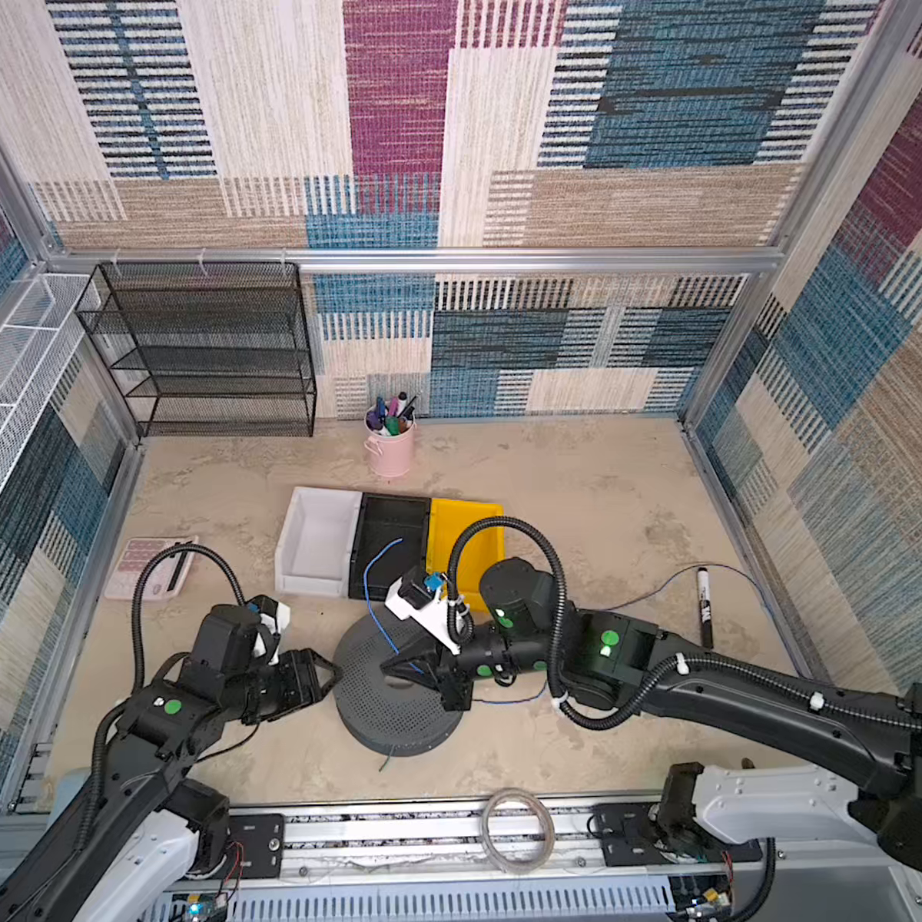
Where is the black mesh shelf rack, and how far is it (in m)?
(198, 349), 1.128 m
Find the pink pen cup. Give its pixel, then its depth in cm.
(393, 456), 110.4 cm
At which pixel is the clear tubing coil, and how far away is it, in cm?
(509, 866), 71.0 cm
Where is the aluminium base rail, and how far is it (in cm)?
(544, 863), 72.4 cm
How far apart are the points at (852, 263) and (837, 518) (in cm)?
37.2
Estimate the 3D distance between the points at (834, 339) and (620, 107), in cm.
46.9
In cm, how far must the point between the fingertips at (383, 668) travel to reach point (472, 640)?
12.2
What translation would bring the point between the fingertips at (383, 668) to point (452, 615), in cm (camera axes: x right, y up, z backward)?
7.1, 7.8, 7.5
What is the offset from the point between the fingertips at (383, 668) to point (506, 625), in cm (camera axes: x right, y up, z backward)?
11.9, 7.7, 11.2
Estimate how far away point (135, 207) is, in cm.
90.9
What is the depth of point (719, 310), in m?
1.095
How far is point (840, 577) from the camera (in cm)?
87.9
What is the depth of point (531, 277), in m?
1.044
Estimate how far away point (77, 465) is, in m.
1.061
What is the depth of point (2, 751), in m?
0.837
